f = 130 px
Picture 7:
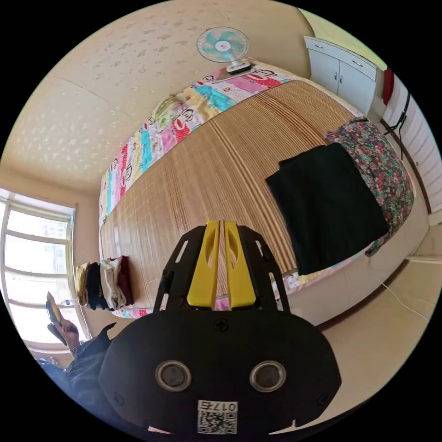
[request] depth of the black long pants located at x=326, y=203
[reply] It's 25 cm away.
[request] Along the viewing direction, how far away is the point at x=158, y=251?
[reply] The point at x=158, y=251 sits about 49 cm away.
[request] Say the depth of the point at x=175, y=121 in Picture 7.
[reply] Depth: 61 cm.
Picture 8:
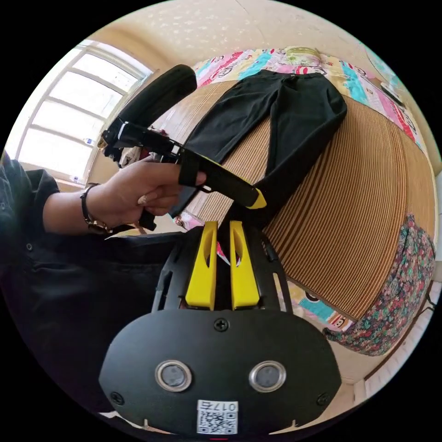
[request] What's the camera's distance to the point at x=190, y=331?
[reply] 4 cm.
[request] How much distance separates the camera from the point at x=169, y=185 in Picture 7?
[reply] Roughly 52 cm from the viewpoint.
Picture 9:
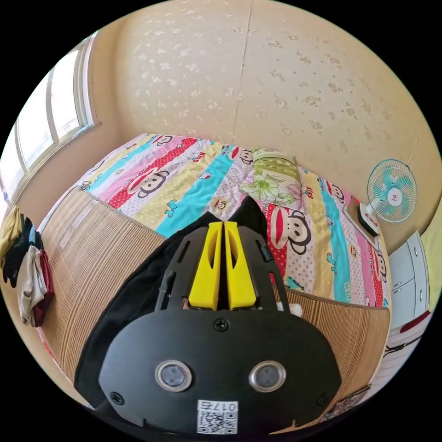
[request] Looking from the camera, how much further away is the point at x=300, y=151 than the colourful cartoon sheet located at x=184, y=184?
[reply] Just about 13 cm.
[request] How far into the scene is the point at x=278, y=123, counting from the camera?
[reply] Roughly 62 cm.
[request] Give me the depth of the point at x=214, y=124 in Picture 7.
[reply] Around 47 cm.
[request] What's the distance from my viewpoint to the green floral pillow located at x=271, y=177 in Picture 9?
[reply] The green floral pillow located at x=271, y=177 in Picture 9 sits about 58 cm away.
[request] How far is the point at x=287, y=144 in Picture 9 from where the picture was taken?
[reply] It's about 70 cm away.
